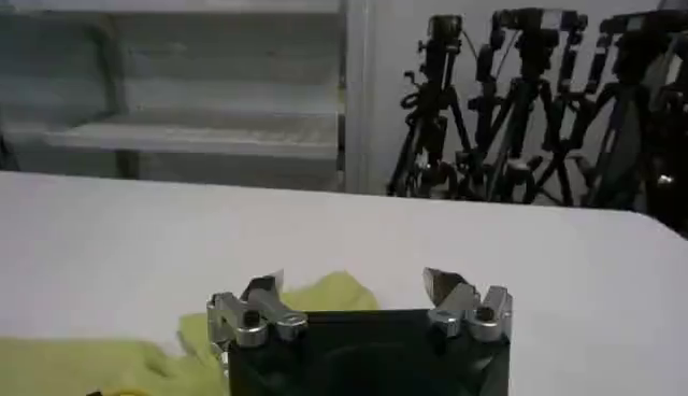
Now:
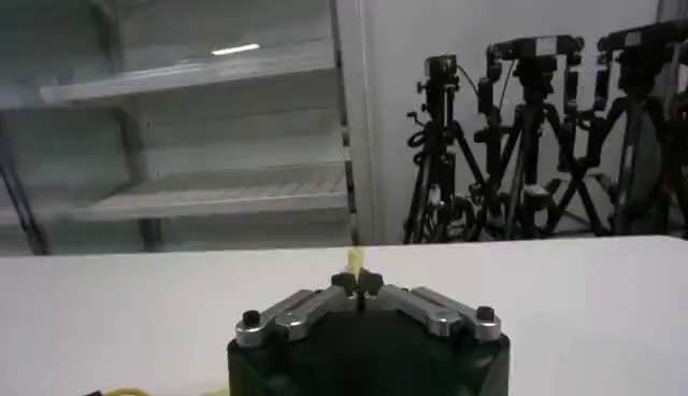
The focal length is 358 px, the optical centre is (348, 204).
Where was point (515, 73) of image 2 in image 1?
[516, 44]
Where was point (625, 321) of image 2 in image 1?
[588, 282]
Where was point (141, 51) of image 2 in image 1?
out of view
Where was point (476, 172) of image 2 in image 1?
[465, 140]
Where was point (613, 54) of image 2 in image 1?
[613, 38]
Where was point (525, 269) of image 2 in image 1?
[504, 231]
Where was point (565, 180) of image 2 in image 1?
[547, 158]
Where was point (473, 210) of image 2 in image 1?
[457, 177]
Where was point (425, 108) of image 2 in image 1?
[423, 69]
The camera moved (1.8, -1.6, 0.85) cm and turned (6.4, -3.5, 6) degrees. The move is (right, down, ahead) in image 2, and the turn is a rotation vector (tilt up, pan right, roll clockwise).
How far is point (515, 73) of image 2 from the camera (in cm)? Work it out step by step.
In image 1: (516, 44)
Lens distortion: small
Corrected for the turn = (516, 44) rotated by (-6.4, 3.5, -6) degrees = (520, 69)
Parallax in x = 520 - 515 = 5 px, too small to triangulate
Estimated depth ≈ 101.4 cm
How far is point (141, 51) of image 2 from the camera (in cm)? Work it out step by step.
In image 1: out of view, so can't triangulate
Estimated depth ≈ 133.0 cm
